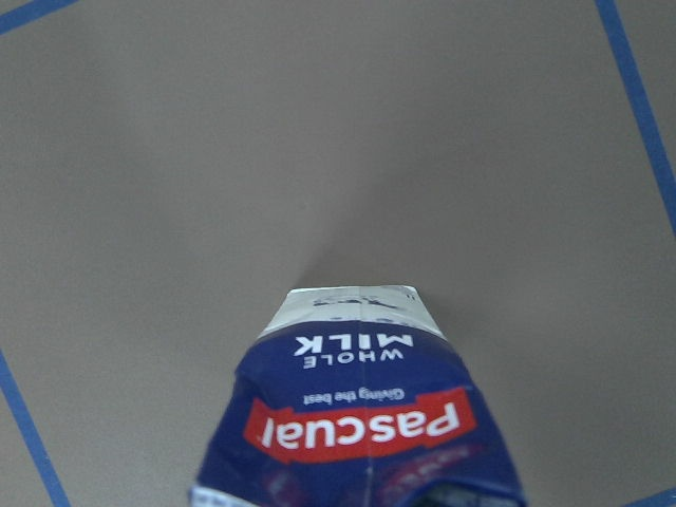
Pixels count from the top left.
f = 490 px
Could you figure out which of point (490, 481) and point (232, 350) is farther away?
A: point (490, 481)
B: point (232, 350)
B: point (232, 350)
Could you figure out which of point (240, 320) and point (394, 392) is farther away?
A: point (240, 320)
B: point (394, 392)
A: point (240, 320)
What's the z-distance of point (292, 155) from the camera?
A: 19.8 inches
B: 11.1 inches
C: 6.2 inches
B: 11.1 inches
